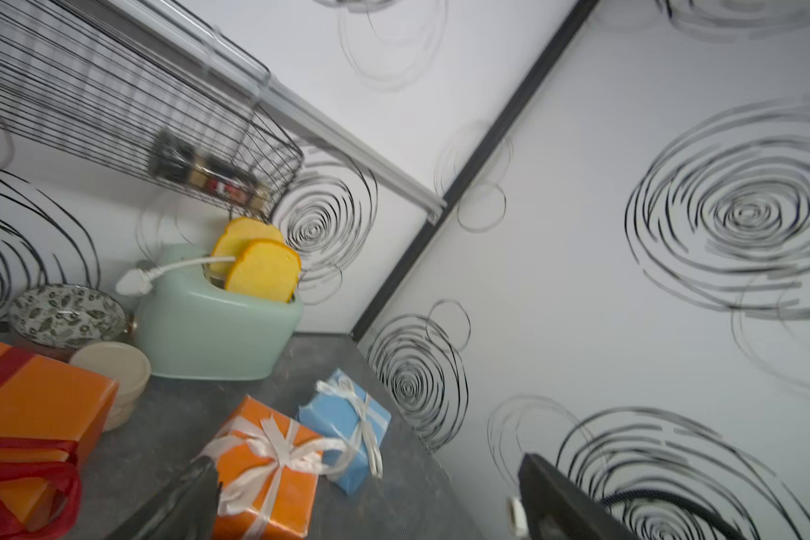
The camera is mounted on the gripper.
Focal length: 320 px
Q1. Would a gripper nudging the white bow at column 265, row 439 straight to the image's closest side edge push it right or left? Answer in JSON.
A1. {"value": "left"}

Q2. Should a rope on the orange box at column 53, row 402 be pulled rightwards to centre it in the frame? Answer in JSON.
A2. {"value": "yes"}

